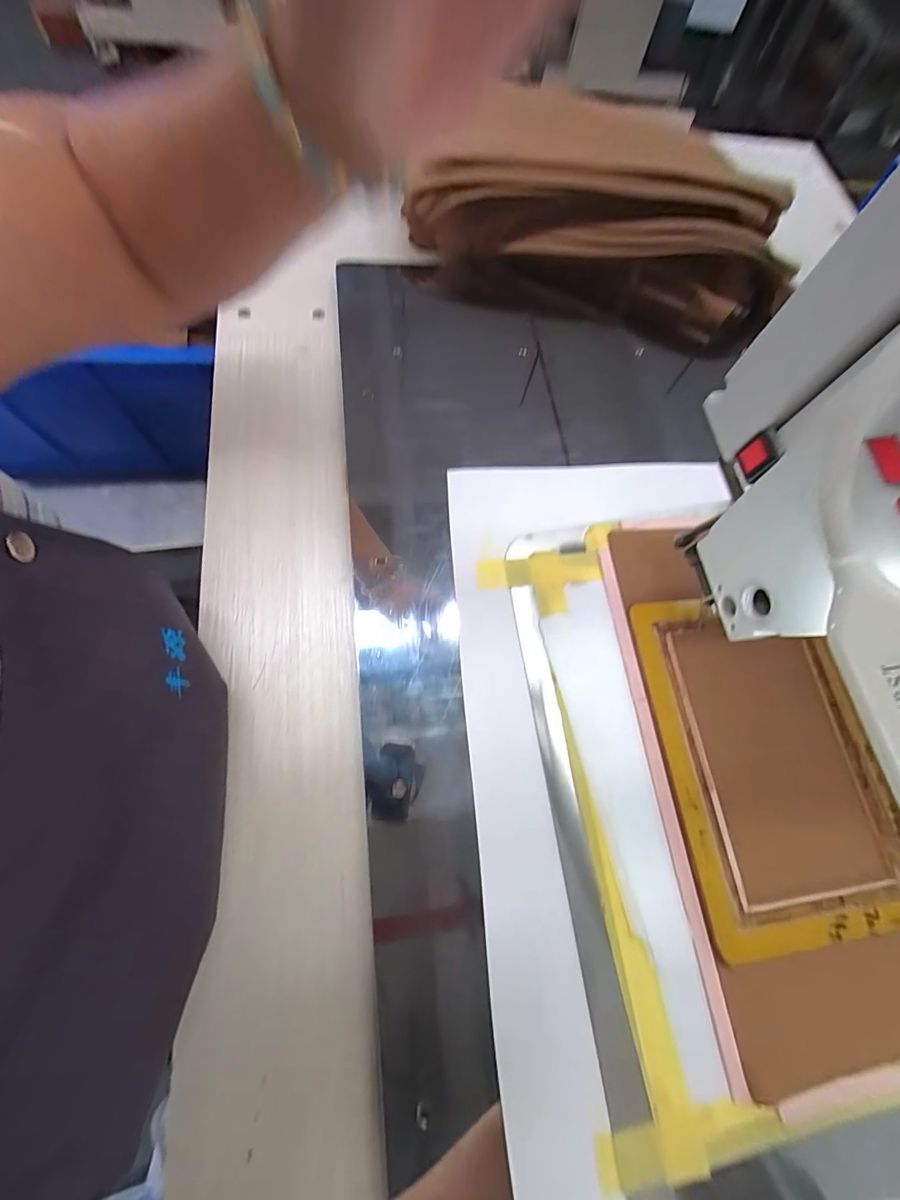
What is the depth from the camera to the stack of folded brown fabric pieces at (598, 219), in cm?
45.1
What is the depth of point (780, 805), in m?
0.308
